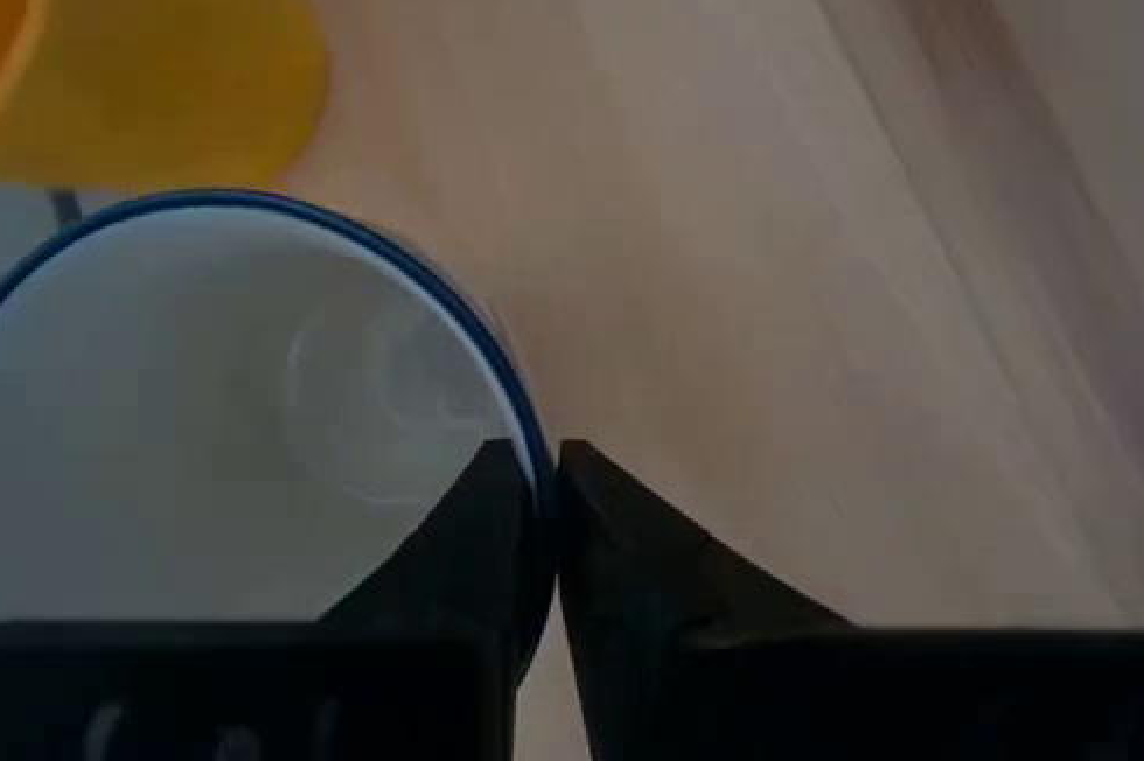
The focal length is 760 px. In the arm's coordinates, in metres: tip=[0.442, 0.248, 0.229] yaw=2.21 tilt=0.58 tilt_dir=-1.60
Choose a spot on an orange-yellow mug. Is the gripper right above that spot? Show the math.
Orange-yellow mug: pixel (50, 52)
Going straight down, the gripper lands at: (681, 425)
Gap right in the image: about -0.093 m
Gap up in the image: about 0.076 m
Image right, in the arm's axes = (cos(yaw), sin(yaw)) = (cos(2.21), sin(2.21)) = (-0.597, 0.803)
Image up, in the arm's axes = (-sin(yaw), cos(yaw)) = (-0.803, -0.597)
Move = gap right * image right + gap up * image up = -0.093 * (-0.597, 0.803) + 0.076 * (-0.803, -0.597) = (-0.006, -0.120) m
New position = tip + move = (0.442, 0.248) + (-0.006, -0.120) = (0.436, 0.128) m
Length of the move = sqrt((-0.006)^2 + (-0.120)^2) = 0.120 m
Lined up (within 0.02 m)? 0.120 >= 0.02, so no
